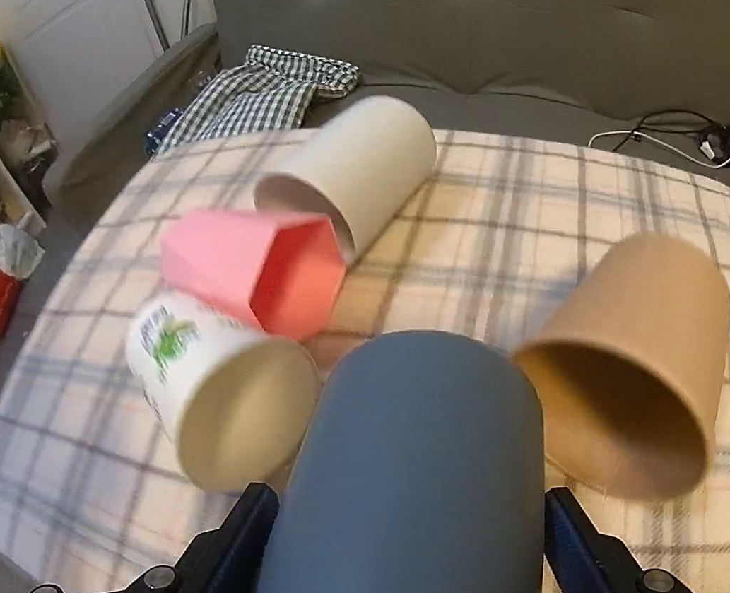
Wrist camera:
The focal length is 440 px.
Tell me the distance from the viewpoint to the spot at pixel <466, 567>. 6.8cm
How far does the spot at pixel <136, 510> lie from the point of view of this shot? 18.4cm
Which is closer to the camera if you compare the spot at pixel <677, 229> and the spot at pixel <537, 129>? the spot at pixel <677, 229>
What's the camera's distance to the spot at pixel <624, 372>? 18.6cm
